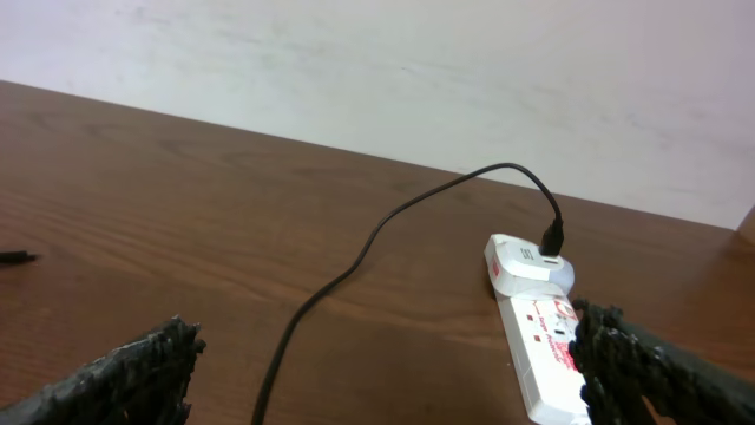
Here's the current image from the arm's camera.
- How much do the fingers need to go left or right to get in line with the white power strip, in inches? Just the number. Use signs: + is right.
= 5.2
- distance from camera to the white power strip, in inches? Just the number.
= 12.9
